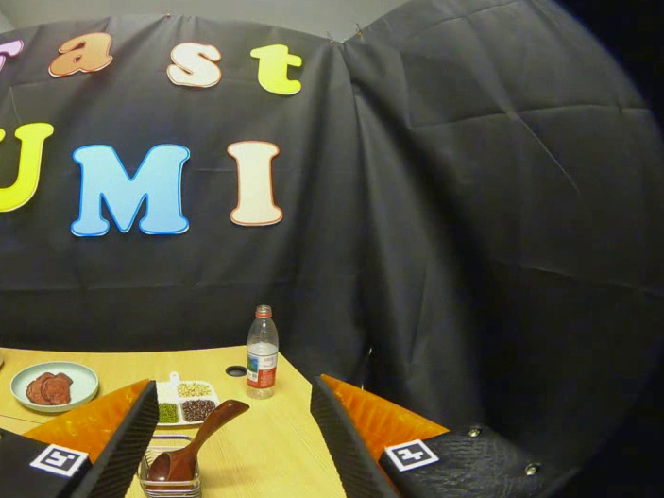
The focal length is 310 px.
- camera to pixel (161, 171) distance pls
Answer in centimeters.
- approximately 75.1 cm
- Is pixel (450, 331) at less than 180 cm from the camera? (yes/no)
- yes
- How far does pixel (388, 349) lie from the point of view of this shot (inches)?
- approximately 33.3 in
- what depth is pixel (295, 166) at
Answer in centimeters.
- approximately 97.2 cm
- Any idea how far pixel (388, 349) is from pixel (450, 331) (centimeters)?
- approximately 19.7 cm
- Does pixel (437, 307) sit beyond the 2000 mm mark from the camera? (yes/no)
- no
